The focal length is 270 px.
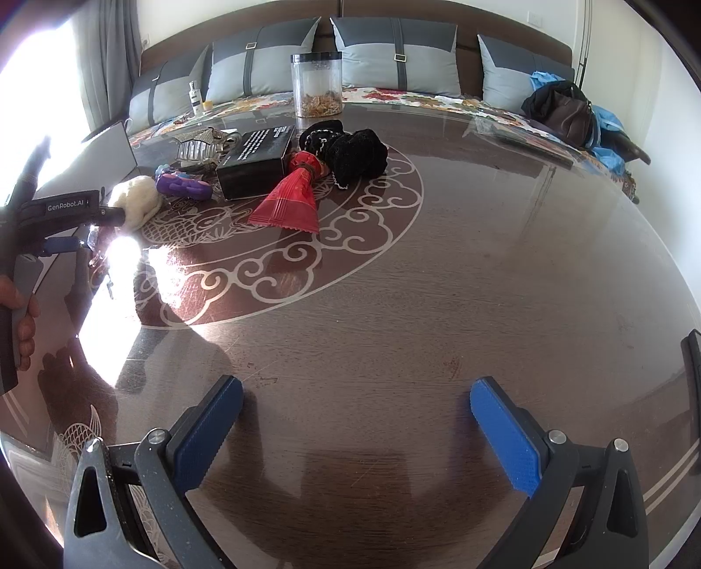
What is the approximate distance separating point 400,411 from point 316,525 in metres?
0.061

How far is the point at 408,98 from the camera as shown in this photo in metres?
0.765

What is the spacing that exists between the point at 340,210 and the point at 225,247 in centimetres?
8.7

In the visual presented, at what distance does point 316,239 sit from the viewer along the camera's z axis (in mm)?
173

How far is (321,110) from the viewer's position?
358 mm

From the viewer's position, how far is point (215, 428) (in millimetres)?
81

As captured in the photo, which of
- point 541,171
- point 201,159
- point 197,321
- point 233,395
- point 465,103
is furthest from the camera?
point 465,103

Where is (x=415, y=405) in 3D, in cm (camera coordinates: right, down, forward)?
(2.7, 4.6, 10.9)

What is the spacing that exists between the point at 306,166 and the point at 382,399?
175mm

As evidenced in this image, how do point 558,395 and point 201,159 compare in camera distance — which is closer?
point 558,395

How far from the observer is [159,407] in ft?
0.337

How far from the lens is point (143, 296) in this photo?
145 millimetres

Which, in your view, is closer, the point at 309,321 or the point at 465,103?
the point at 309,321

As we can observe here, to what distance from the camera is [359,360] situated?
122 mm

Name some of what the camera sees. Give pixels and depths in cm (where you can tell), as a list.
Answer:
- red packet (289, 201): 15.6 cm
- dark bag (561, 110)

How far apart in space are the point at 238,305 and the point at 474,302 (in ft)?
0.435

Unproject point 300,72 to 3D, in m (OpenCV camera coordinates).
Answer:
(-0.087, -0.362, 0.309)

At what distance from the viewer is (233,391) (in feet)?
0.330
